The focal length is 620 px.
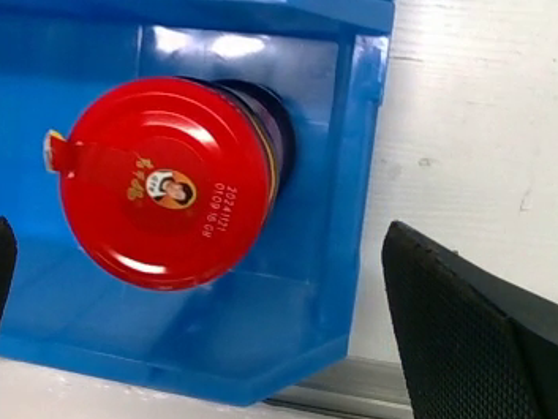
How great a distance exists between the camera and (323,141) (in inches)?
12.28

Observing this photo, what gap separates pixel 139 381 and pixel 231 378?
0.114ft

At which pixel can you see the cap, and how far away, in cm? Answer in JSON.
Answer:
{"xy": [168, 181], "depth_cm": 18.3}

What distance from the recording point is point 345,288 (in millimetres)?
271

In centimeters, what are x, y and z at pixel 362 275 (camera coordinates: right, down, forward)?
(4.2, 3.4, 32.7)

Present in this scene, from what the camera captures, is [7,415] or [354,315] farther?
[7,415]

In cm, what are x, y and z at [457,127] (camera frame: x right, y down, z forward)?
(8.6, -4.0, 30.7)

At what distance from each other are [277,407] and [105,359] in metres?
0.140

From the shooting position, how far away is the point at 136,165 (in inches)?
7.21

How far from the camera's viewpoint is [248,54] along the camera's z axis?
307 millimetres

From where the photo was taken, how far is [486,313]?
9.6 cm

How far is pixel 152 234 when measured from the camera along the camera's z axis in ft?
0.613

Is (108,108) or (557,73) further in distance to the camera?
(557,73)

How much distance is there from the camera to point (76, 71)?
0.320 m

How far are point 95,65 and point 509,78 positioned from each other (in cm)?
20.8

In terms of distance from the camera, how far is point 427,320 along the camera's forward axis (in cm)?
12.1

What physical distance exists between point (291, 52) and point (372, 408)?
19.2cm

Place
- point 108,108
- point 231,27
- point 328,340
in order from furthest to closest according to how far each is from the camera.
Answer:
point 231,27 > point 328,340 > point 108,108
